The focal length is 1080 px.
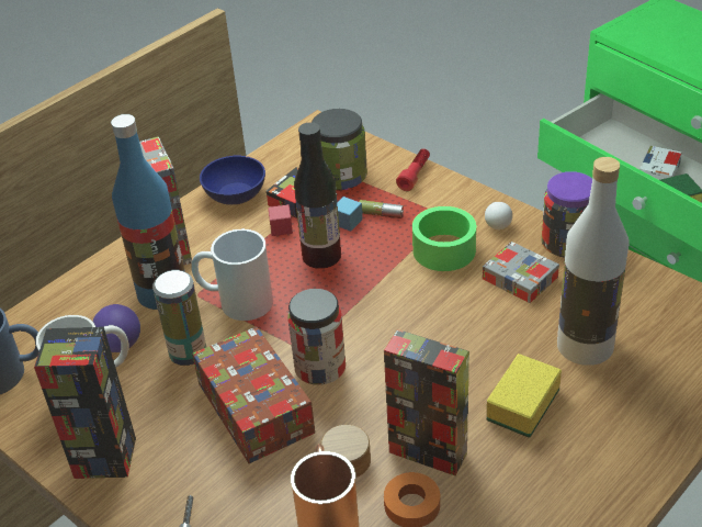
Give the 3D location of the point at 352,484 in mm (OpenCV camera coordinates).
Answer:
(2, 244, 1192)

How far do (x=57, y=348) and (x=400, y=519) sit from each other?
442 millimetres

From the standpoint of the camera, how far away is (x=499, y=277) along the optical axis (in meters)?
1.550

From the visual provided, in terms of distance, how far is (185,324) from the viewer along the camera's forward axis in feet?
4.689

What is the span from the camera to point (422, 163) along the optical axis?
5.832 ft

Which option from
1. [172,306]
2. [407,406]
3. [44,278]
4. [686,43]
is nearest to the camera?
[407,406]

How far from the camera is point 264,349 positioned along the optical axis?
1412mm

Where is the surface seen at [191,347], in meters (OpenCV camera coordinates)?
(-0.215, 0.113, 1.458)

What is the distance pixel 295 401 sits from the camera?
1341 millimetres

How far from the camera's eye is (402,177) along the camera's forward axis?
1.733m

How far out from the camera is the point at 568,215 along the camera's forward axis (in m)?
1.547

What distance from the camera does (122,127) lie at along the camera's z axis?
1392mm

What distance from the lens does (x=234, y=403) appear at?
1.344m

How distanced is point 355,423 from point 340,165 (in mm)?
494

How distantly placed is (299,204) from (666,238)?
1.213 m

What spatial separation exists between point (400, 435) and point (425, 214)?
0.424 m

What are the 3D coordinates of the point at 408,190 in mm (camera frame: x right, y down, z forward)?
(93, -118, 1745)

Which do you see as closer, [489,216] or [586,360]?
[586,360]

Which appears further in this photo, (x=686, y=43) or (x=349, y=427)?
(x=686, y=43)

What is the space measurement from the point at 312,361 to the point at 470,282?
0.983 ft

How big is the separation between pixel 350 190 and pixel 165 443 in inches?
22.33

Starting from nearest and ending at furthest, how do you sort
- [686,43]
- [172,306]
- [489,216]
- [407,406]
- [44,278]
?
1. [407,406]
2. [172,306]
3. [489,216]
4. [44,278]
5. [686,43]
